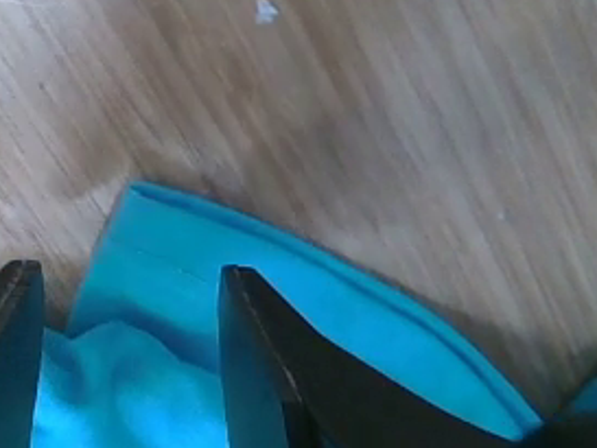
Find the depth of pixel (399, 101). 14.9 cm
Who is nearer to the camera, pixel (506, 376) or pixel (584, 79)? pixel (584, 79)
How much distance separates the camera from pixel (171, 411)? 16.6 cm
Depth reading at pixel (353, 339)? 16.9 cm
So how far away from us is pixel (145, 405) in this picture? 16.5 cm
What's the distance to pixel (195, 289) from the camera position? 16.4 cm
